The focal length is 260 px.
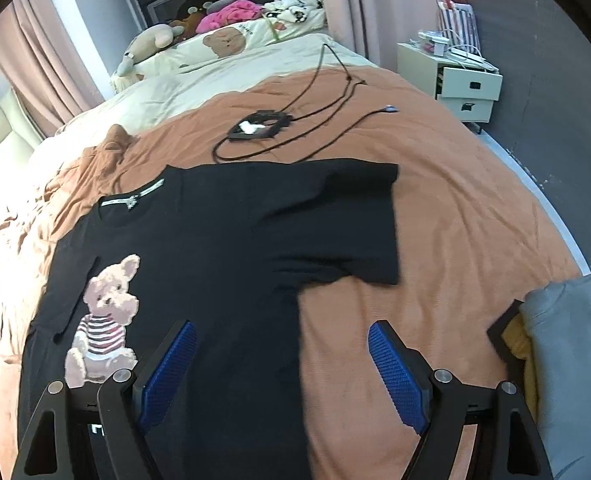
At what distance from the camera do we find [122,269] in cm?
36.1

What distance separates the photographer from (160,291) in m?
0.32

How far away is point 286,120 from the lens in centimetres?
46.3

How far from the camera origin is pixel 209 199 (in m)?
0.39

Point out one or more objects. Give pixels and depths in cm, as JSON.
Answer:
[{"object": "orange blanket", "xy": [454, 201], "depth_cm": 31.4}]

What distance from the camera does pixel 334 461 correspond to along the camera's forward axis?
6.82 inches

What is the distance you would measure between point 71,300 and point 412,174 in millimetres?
588

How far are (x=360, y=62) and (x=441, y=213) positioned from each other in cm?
69.2

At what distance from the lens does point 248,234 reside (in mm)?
336

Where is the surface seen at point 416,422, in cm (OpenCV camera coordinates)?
(3.4, 4.8, 5.5)

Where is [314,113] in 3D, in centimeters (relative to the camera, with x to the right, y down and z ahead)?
(3.8, -24.2, 47.4)

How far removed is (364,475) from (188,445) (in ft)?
0.55

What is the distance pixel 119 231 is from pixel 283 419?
1.336 ft

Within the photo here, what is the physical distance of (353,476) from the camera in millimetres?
160

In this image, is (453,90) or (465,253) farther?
(453,90)

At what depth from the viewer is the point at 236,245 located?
0.33m

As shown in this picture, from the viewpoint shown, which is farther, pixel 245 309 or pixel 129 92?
pixel 129 92

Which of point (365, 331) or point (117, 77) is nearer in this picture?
point (365, 331)
